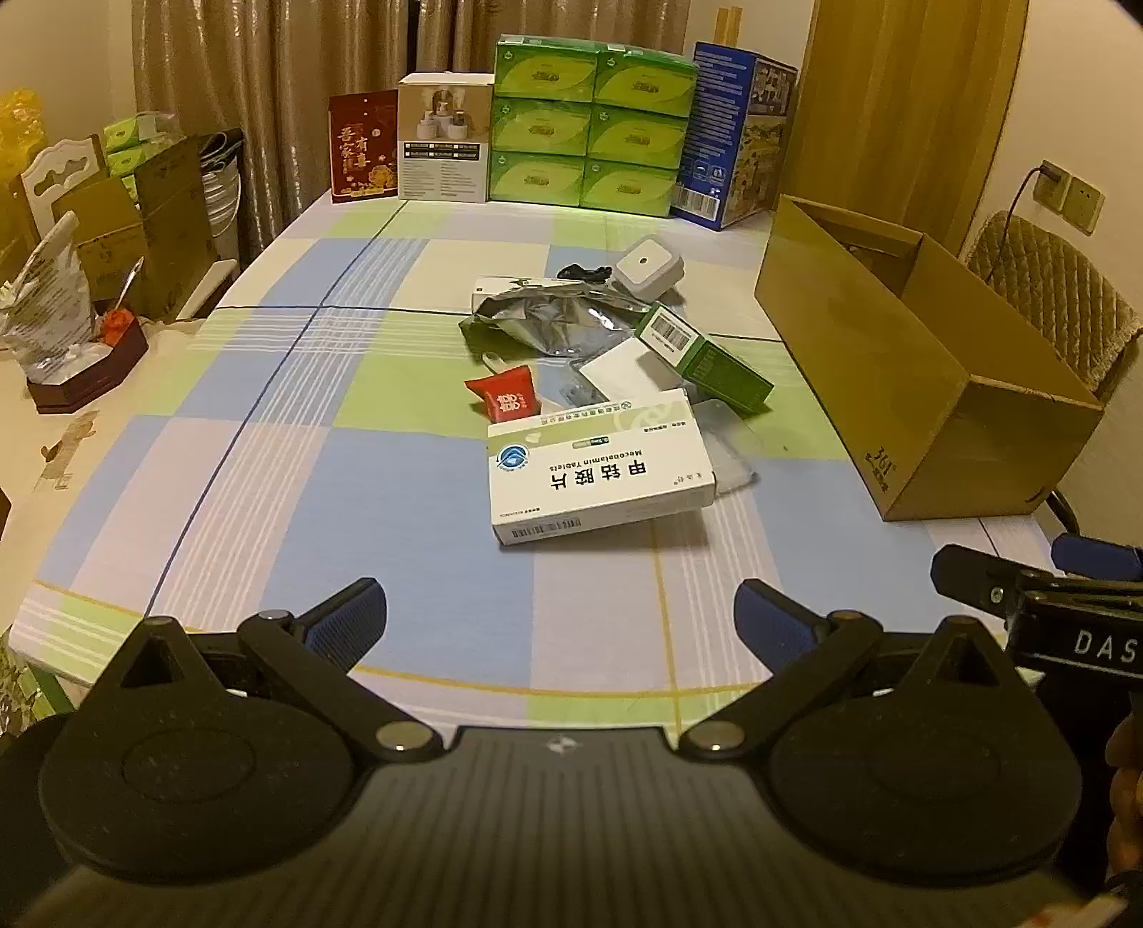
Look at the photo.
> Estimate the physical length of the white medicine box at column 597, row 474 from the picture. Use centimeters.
roughly 12 centimeters
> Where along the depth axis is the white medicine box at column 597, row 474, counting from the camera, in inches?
roughly 11 inches
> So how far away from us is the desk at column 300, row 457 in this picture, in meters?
roughly 0.33 meters
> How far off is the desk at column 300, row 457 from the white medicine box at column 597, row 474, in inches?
roughly 8 inches
